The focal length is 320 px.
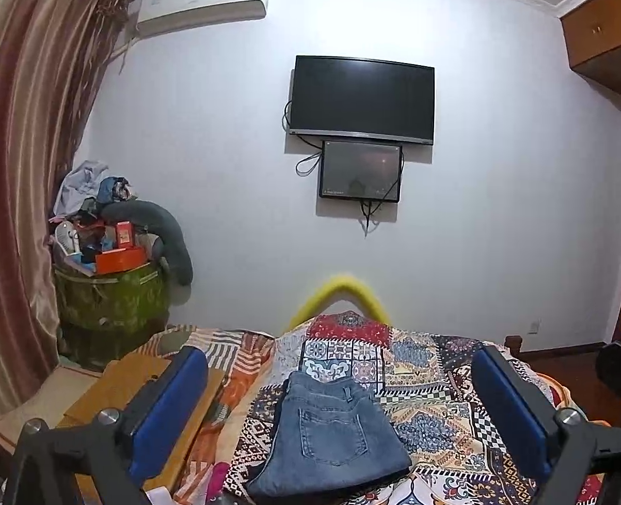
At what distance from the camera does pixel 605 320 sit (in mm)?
1636

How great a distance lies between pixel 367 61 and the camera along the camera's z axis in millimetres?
1425

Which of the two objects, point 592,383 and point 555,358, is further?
point 555,358

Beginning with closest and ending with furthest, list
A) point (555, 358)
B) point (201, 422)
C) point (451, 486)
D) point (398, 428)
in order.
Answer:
point (451, 486)
point (398, 428)
point (201, 422)
point (555, 358)

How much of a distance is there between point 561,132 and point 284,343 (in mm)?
2031

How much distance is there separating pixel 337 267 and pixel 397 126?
799 millimetres

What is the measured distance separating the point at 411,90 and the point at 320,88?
470 mm

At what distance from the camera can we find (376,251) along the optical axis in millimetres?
1651

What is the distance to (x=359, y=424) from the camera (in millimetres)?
504

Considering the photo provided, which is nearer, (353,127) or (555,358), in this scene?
(353,127)

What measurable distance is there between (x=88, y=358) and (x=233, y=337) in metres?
1.116

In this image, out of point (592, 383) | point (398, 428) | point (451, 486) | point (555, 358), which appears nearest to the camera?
point (451, 486)

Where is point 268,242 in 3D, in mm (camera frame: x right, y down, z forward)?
(-222, -55, 1675)

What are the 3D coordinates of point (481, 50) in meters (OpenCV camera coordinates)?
(0.983, -1.221, 1.400)

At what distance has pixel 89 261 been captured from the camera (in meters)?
1.255

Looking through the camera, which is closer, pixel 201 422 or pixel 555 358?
pixel 201 422

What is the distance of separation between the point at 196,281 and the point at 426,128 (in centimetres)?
150.0

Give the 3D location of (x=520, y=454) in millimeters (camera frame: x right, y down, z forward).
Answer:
(62, 62, 66)

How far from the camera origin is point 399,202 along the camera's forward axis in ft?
5.249

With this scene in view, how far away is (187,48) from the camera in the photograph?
1529 millimetres

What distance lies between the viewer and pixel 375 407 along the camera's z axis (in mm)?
531

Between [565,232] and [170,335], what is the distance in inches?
88.43

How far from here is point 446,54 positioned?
4.691 ft
